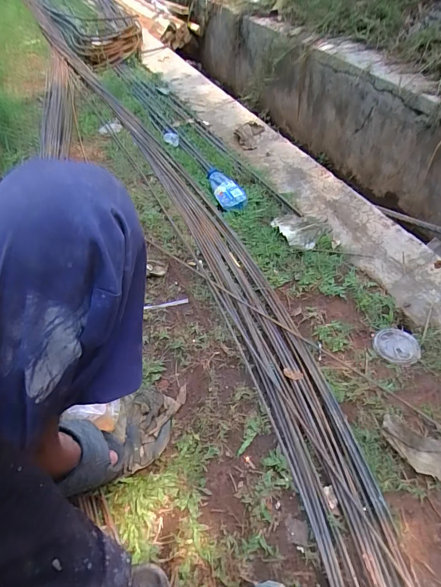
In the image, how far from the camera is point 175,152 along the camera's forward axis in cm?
135.1

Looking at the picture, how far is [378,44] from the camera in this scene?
1.648m

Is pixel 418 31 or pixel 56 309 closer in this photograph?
pixel 56 309

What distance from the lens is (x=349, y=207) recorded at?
101.7 centimetres

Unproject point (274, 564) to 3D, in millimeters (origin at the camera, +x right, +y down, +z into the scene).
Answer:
(83, 415, 537)

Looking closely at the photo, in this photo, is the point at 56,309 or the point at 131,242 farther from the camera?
the point at 131,242

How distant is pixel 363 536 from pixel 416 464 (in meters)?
0.157

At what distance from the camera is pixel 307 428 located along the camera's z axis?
2.091 ft

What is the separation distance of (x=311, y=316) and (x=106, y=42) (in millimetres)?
2012

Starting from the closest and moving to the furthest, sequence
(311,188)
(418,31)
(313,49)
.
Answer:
(311,188) < (418,31) < (313,49)

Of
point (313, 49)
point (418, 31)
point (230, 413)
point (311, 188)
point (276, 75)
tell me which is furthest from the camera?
point (276, 75)

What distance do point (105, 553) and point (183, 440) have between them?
0.314 meters

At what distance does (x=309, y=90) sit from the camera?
2073mm

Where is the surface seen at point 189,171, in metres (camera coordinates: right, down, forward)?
(-0.108, -0.418, 1.202)

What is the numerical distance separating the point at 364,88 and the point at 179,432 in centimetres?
166.8

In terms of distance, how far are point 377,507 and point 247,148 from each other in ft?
3.893

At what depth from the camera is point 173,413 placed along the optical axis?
69.2 cm

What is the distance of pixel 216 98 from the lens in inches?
63.26

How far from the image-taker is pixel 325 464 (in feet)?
1.965

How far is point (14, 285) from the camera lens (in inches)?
10.32

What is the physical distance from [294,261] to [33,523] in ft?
2.443

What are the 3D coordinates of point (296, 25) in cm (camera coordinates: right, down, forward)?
(46.6, -164.6, 214.9)

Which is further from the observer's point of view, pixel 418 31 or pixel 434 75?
pixel 418 31
